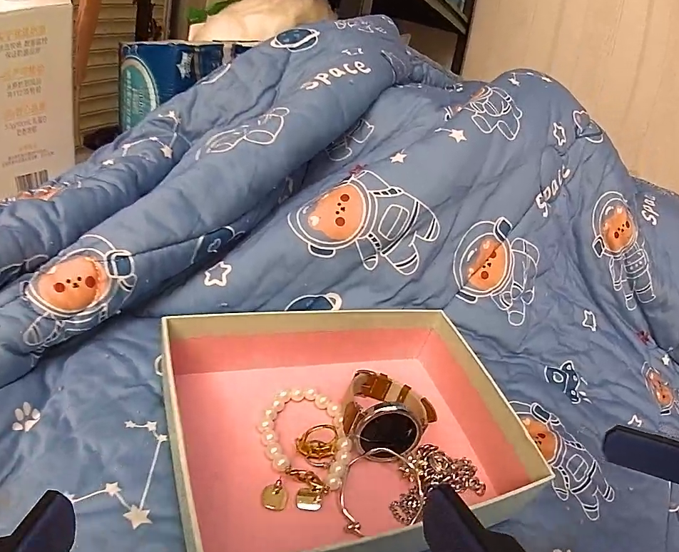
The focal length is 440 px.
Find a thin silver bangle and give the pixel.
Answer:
(359, 492)

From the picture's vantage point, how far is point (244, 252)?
32.2 cm

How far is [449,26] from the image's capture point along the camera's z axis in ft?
3.52

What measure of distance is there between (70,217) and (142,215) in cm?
5.3

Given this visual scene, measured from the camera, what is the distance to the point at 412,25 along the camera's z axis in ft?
4.10

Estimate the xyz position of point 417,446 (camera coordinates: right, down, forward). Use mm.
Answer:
(53, 105, 262)

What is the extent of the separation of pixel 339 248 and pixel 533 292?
8.26 inches

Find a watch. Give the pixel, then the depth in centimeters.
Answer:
(386, 426), 23.9 centimeters

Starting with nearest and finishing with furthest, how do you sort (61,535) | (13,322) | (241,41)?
1. (61,535)
2. (13,322)
3. (241,41)

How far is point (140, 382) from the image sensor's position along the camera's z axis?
0.24m

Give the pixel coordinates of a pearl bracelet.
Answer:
(272, 426)

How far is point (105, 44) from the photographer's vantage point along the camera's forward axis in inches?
50.63

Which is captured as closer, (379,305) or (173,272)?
(173,272)

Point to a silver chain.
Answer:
(436, 477)

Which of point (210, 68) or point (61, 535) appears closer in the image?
point (61, 535)

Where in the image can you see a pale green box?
(179, 426)

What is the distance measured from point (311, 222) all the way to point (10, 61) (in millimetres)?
375

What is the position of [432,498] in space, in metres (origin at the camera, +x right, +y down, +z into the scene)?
(0.027, 0.057, 0.104)

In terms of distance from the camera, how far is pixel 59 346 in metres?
0.25

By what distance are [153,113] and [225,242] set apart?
17.8 centimetres

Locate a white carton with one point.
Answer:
(23, 77)

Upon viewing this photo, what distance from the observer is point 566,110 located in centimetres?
40.8

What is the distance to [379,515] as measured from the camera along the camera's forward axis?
215mm
